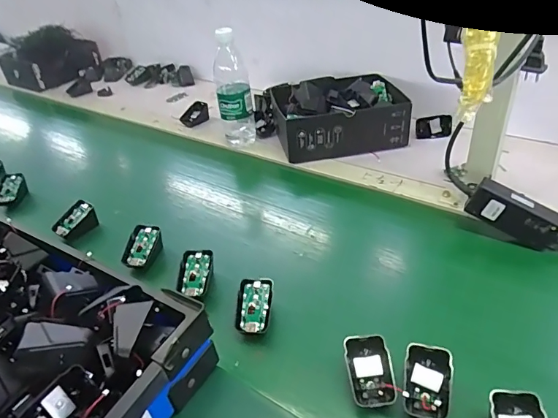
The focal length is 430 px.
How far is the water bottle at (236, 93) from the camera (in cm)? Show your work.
Opposite edges: (221, 27), (243, 146)
Real span ~ 23.7 cm
Span in pixels = sqrt((243 - 221)**2 + (146 - 27)**2) = 121 px
Depth = focal length * real span / span in pixels = 430 * 23.7 / 121 = 84.2 cm
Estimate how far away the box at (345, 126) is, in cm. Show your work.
Opposite edges: (275, 126), (412, 105)
Real span ~ 28.0 cm
Span in pixels = sqrt((412 - 275)**2 + (126 - 105)**2) = 139 px
Depth = focal length * real span / span in pixels = 430 * 28.0 / 139 = 86.6 cm
